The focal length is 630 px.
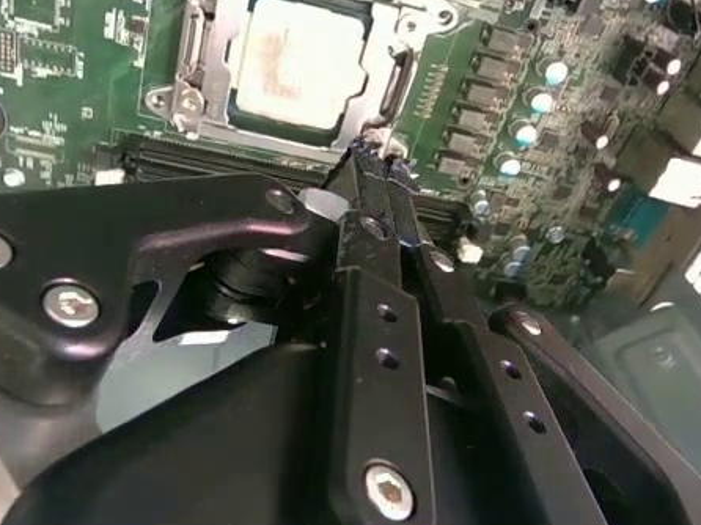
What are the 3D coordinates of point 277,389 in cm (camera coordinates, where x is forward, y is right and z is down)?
(7.8, -0.9, 1.6)

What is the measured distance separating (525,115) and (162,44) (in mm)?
139

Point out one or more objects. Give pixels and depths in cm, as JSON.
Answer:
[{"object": "silvery cpu cover", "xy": [200, 32], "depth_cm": 20.7}, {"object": "motherboard", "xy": [32, 2], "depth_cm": 20.2}]

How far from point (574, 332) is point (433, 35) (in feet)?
0.496

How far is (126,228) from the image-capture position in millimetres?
83

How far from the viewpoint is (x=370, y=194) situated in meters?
0.138

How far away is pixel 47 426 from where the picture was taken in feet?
0.217

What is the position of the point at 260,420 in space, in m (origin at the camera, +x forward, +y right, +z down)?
(0.073, -0.010, 0.018)

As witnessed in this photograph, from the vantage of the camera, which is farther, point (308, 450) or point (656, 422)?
point (656, 422)

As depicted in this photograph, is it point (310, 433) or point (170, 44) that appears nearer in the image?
point (310, 433)

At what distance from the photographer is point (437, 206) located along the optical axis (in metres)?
0.262

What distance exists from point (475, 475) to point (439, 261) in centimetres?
5.4

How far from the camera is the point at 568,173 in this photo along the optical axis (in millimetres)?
260

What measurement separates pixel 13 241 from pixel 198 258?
0.029 m

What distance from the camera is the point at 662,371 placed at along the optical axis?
0.749 feet

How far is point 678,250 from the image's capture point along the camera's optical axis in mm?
252

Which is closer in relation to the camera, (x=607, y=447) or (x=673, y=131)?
(x=607, y=447)

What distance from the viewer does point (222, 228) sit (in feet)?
0.316
